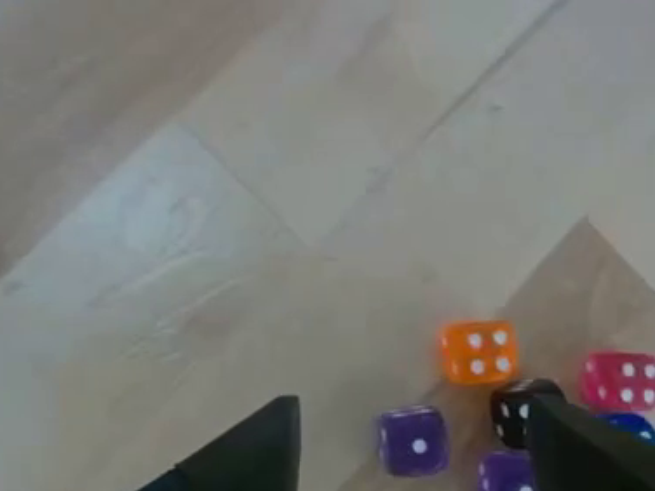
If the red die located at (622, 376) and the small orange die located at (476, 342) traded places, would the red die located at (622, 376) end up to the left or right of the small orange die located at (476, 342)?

Left

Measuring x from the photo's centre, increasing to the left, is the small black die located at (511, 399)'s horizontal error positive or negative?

Negative

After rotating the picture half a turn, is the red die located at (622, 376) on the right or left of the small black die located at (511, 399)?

Left

